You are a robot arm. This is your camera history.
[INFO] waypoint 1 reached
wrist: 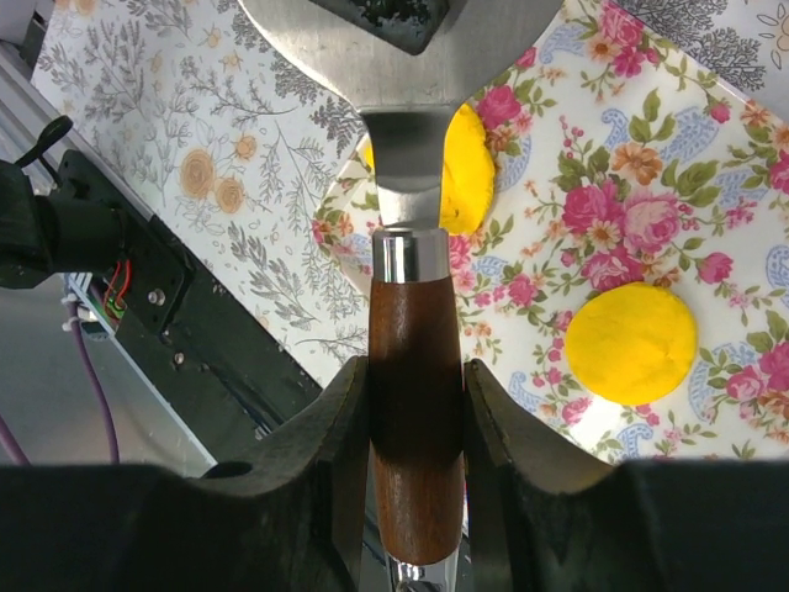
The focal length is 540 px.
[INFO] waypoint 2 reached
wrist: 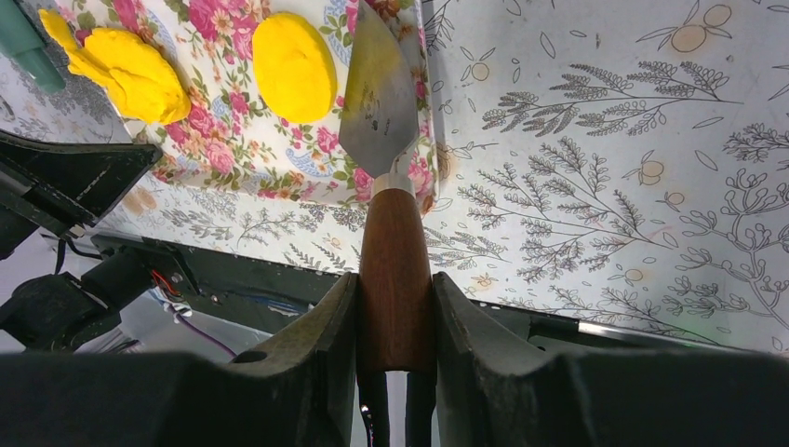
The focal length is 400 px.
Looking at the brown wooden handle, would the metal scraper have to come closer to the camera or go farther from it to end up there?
closer

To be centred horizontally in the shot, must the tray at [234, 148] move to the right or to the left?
right

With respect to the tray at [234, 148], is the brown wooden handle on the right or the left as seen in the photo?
right

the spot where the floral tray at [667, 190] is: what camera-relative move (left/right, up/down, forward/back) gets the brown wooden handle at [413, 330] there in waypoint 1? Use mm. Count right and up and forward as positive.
(+127, +63, +144)

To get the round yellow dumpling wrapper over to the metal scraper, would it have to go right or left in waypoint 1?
left

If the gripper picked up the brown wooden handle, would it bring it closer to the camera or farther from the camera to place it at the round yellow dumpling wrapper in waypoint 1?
farther

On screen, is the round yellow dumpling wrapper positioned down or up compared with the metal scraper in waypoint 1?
down

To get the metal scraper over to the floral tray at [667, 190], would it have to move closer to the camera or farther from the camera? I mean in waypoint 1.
farther

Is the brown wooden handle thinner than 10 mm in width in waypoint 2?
no

